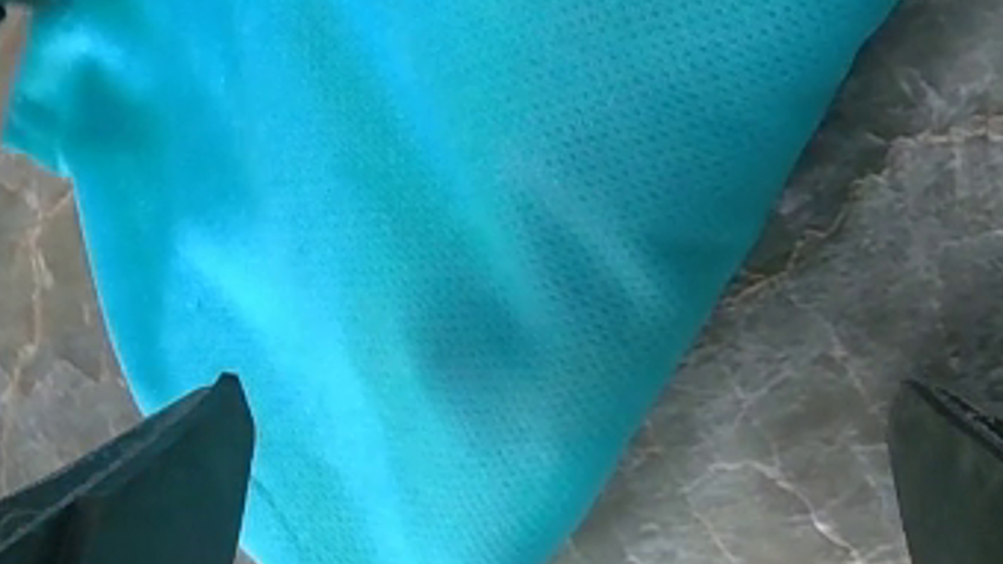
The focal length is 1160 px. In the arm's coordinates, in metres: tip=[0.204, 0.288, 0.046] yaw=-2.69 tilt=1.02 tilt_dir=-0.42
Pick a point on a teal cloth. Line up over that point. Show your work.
Teal cloth: pixel (432, 87)
Where the gripper would land: (645, 391)
Gap right in the image ≈ -0.032 m
Gap up in the image ≈ 0.041 m
Image right, in the arm's axes = (cos(yaw), sin(yaw)) = (cos(-2.69), sin(-2.69)) = (-0.900, -0.436)
Image up, in the arm's axes = (-sin(yaw), cos(yaw)) = (0.436, -0.900)
Move = gap right * image right + gap up * image up = -0.032 * (-0.900, -0.436) + 0.041 * (0.436, -0.900) = (0.047, -0.023) m
New position = tip + move = (0.204, 0.288) + (0.047, -0.023) = (0.251, 0.265) m
Distance to move = sqrt(0.047^2 + (-0.023)^2) = 0.052 m
Lined up to begin with (within 0.02 m)? 0.052 >= 0.02, so no
